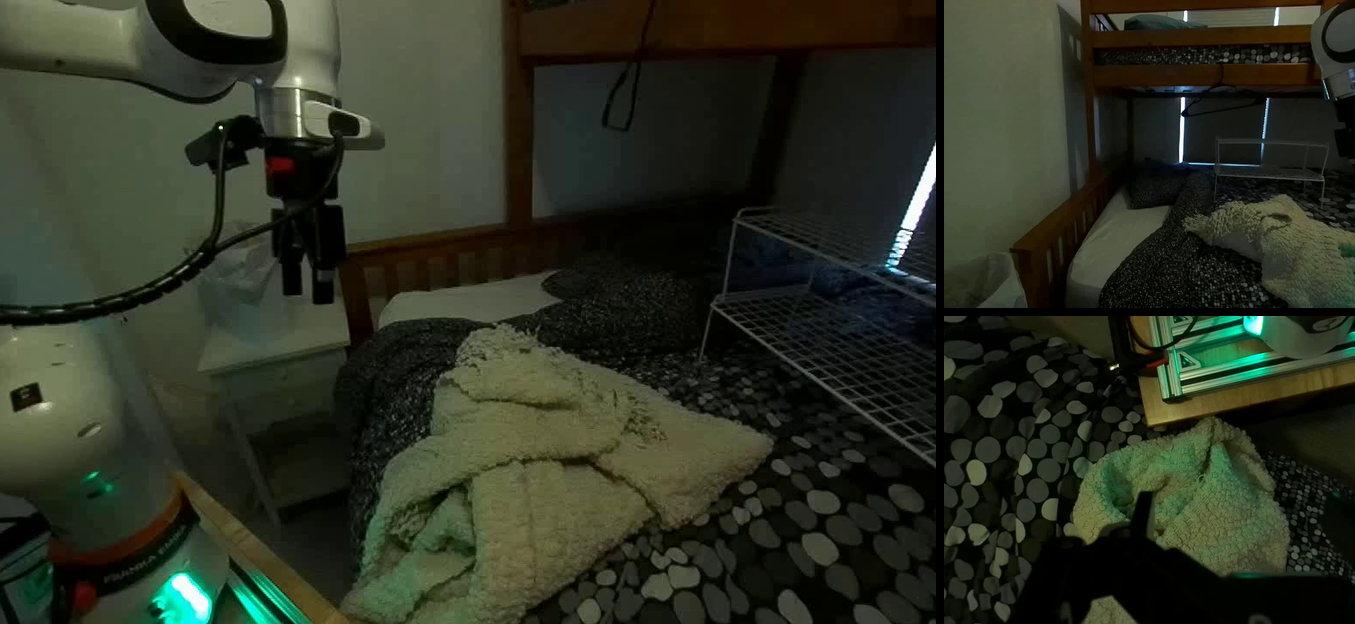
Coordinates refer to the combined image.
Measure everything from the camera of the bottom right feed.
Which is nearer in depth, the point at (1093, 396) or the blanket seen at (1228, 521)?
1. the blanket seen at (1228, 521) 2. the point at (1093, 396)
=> 1
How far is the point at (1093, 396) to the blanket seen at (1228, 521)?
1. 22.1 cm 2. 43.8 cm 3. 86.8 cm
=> 2
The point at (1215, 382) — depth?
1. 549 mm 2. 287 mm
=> 1
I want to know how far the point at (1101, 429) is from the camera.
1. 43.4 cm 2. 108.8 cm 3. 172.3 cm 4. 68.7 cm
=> 4
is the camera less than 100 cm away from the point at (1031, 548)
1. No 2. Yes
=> 2
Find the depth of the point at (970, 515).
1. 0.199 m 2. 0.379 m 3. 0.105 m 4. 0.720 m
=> 4
